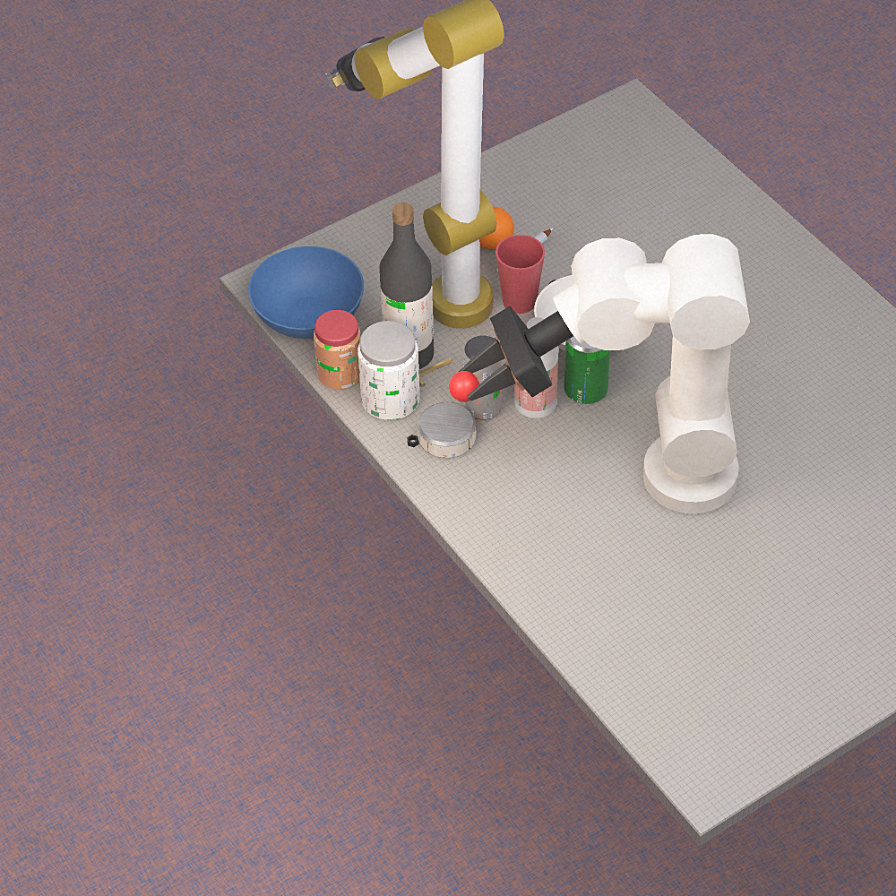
- camera depth of the jar at (x=337, y=348): 326 centimetres.
- line length the hex key at (x=433, y=368) to the bowl at (x=304, y=288): 26 centimetres.
- the hex key at (x=433, y=368) range from camera: 335 centimetres.
- sensor-to-bowl at (x=304, y=288) distance: 346 centimetres.
- the can at (x=446, y=429)–the jar at (x=337, y=348) distance: 20 centimetres.
- range the spot at pixel (x=355, y=328) to the spot at pixel (x=273, y=297): 23 centimetres.
- the spot at pixel (x=355, y=328) depth estimate: 327 centimetres.
- the spot at pixel (x=612, y=590) distance from the spot at pixel (x=379, y=360): 47 centimetres.
